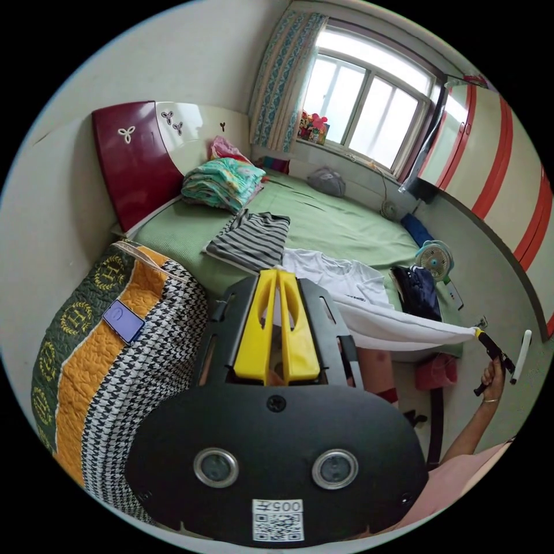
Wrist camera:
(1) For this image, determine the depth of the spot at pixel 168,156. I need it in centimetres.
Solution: about 63.2cm
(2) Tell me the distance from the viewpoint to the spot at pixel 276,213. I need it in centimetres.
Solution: about 108.8cm
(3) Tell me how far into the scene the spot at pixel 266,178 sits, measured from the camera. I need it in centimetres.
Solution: about 147.3cm
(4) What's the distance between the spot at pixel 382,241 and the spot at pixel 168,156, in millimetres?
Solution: about 1716mm
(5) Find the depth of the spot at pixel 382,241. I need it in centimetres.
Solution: about 125.8cm
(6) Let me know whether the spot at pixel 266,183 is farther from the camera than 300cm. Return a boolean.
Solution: false
